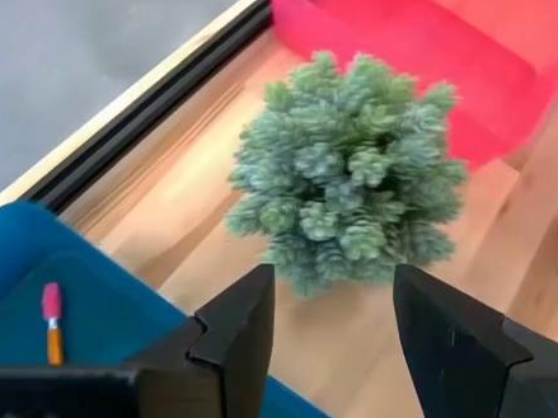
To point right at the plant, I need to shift eleven millimetres to the right and three millimetres up.
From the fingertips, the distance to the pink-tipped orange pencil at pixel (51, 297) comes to two hundred forty-seven millimetres.
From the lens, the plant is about two hundred four millimetres away.
